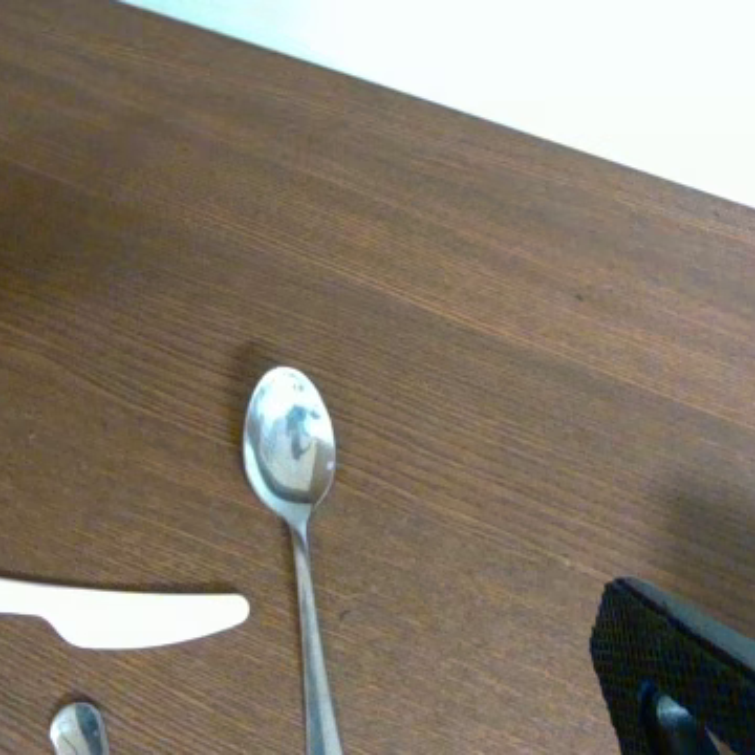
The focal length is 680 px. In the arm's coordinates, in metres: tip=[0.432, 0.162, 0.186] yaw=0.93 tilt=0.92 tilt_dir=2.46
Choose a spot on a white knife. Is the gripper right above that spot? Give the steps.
White knife: pixel (105, 619)
Where the gripper would land: (248, 685)
Error right in the picture ≈ -0.058 m
Error up in the picture ≈ 0.024 m
Picture right, in the arm's axes = (cos(yaw), sin(yaw)) = (cos(0.93), sin(0.93)) = (0.598, 0.802)
Picture up, in the arm's axes = (-sin(yaw), cos(yaw)) = (-0.802, 0.598)
Move = error right × picture right + error up × picture up = -0.058 × (0.598, 0.802) + 0.024 × (-0.802, 0.598) = (-0.054, -0.032) m
New position = tip + move = (0.432, 0.162) + (-0.054, -0.032) = (0.378, 0.130) m
Length of the move = √((-0.054)² + (-0.032)²) = 0.063 m
Lined up (within 0.02 m)? 0.063 ≥ 0.02, so no
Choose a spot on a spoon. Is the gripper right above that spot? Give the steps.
Spoon: pixel (288, 422)
Where the gripper would land: (248, 685)
Error right in the picture ≈ 0.014 m
Error up in the picture ≈ 0.104 m
Picture right, in the arm's axes = (cos(yaw), sin(yaw)) = (cos(0.93), sin(0.93)) = (0.598, 0.802)
Picture up, in the arm's axes = (-sin(yaw), cos(yaw)) = (-0.802, 0.598)
Move = error right × picture right + error up × picture up = 0.014 × (0.598, 0.802) + 0.104 × (-0.802, 0.598) = (-0.075, 0.073) m
New position = tip + move = (0.432, 0.162) + (-0.075, 0.073) = (0.357, 0.235) m
Length of the move = √((-0.075)² + 0.073²) = 0.105 m
Lined up (within 0.02 m)? 0.105 ≥ 0.02, so no
